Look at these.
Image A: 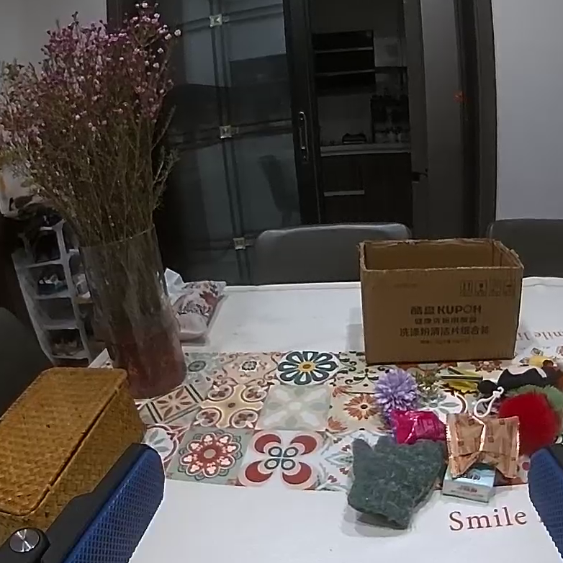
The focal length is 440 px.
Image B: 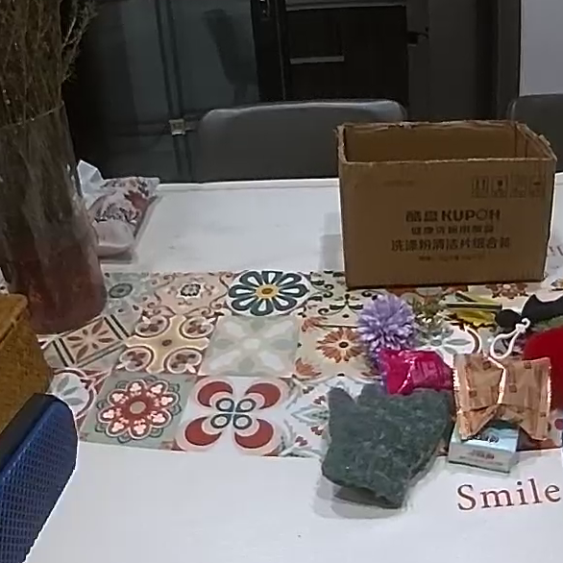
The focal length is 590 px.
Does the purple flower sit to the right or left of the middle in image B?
right
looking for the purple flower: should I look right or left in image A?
right
